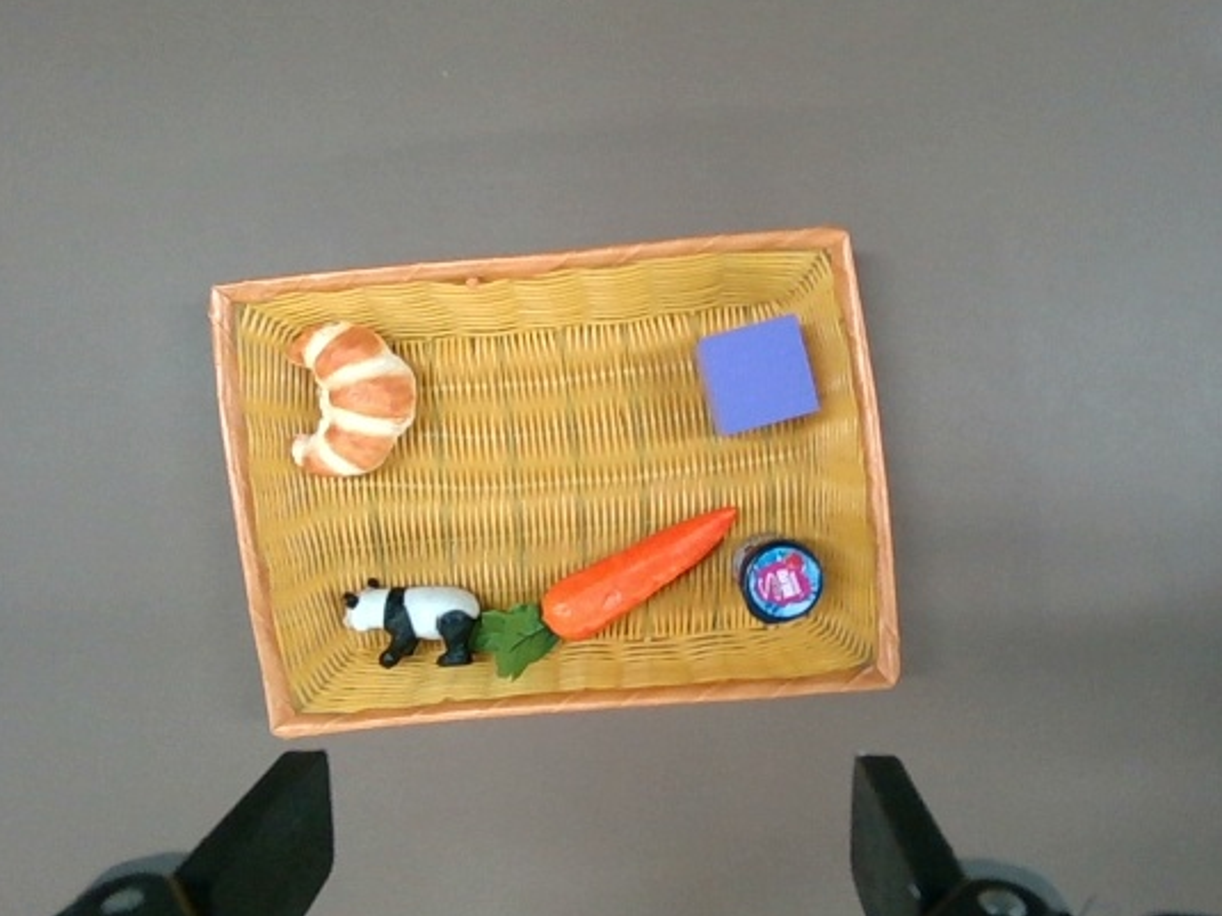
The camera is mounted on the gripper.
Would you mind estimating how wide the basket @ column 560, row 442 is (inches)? 10.9 in
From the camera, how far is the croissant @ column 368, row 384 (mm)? 550 mm
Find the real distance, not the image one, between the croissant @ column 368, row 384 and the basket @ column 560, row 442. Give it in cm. 12.9 cm
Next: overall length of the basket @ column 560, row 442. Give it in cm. 39.7 cm
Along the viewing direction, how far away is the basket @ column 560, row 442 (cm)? 59.8 cm
